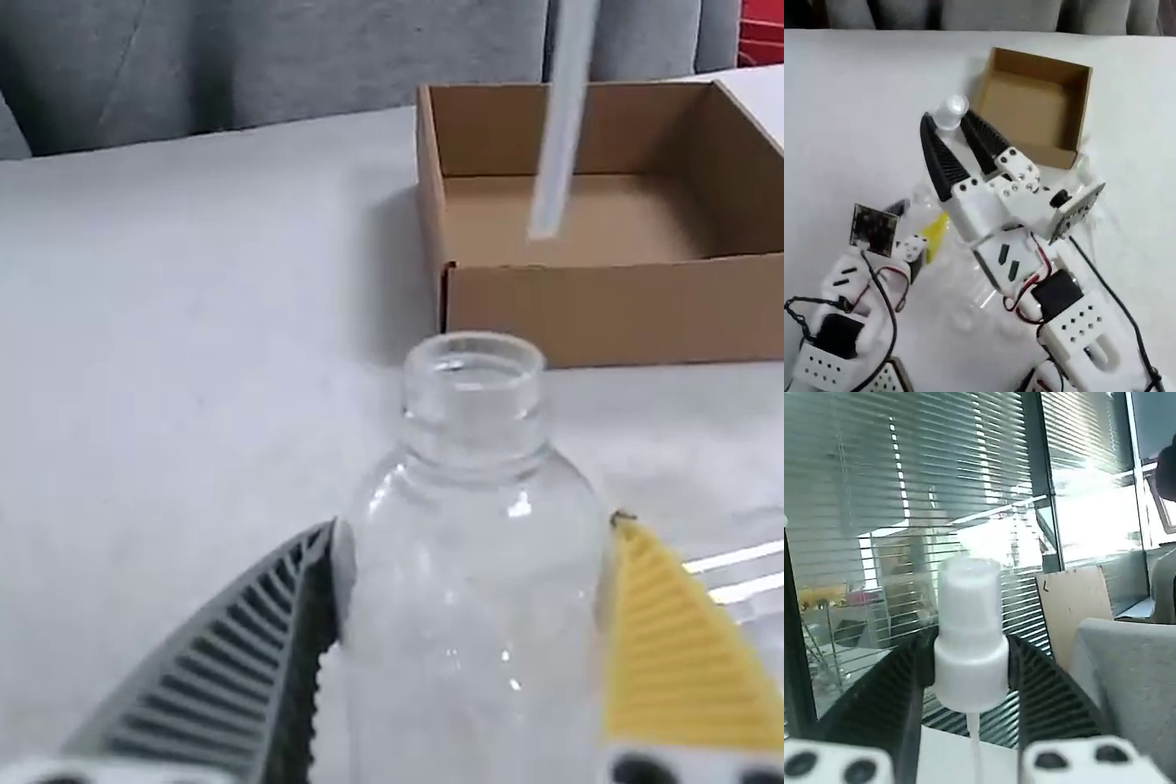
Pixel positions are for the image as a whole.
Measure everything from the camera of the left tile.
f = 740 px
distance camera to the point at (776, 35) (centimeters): 131.2
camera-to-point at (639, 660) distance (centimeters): 9.1
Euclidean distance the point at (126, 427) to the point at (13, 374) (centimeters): 5.9
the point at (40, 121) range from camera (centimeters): 44.3
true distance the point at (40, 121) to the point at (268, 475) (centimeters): 30.6
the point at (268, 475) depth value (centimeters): 26.4
